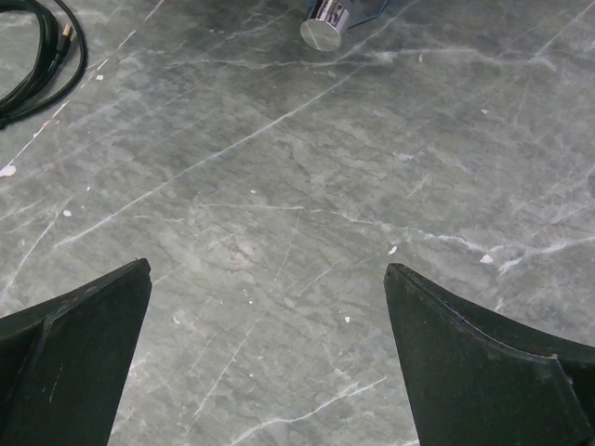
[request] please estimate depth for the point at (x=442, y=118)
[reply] Roughly 366 millimetres
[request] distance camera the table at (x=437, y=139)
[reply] Roughly 361 millimetres
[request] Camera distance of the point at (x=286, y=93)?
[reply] Roughly 380 millimetres
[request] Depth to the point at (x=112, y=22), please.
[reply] Roughly 411 millimetres
